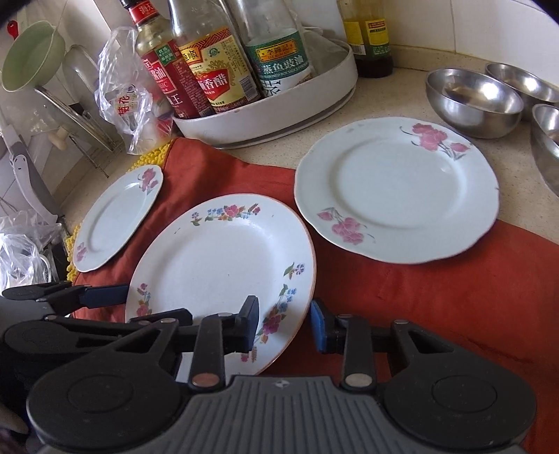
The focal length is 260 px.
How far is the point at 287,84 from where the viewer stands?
0.816ft

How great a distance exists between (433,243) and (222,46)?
267 millimetres

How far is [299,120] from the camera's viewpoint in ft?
0.93

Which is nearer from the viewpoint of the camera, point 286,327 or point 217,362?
point 217,362

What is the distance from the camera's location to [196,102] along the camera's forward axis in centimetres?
28.5

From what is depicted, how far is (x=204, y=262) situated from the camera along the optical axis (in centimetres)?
20.7

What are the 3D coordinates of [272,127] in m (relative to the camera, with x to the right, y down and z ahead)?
(-0.011, -0.132, 0.282)

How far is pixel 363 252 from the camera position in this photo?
6.33 inches

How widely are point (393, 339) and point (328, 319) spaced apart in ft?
0.10

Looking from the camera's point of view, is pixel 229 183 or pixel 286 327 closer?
pixel 286 327

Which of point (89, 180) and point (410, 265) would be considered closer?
point (410, 265)

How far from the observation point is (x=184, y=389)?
0.172 feet

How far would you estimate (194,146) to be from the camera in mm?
289

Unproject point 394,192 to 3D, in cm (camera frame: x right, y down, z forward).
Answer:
(9.1, -4.0, 19.6)

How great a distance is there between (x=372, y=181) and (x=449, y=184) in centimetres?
6.9

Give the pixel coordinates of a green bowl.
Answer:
(31,52)

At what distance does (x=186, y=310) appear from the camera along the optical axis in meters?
0.16

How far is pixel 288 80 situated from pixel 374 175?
0.14 metres

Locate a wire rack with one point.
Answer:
(80,119)
